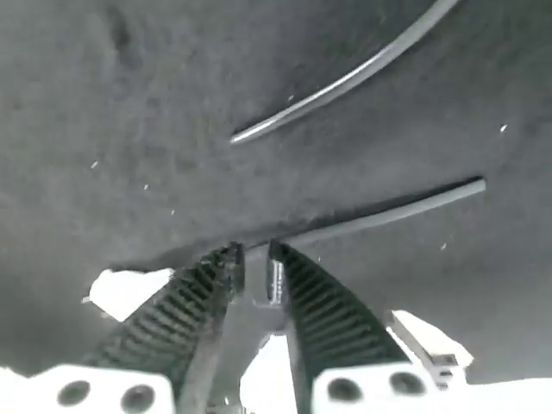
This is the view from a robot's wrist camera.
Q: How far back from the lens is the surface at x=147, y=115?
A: Approx. 12.8 centimetres.
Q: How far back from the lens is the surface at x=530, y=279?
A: Approx. 19.3 centimetres.
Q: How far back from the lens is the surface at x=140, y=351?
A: Approx. 8.5 centimetres.
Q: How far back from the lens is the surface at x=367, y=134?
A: Approx. 13.5 centimetres.
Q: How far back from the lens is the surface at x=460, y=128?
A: Approx. 13.4 centimetres.
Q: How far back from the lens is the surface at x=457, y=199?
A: Approx. 15.6 centimetres.
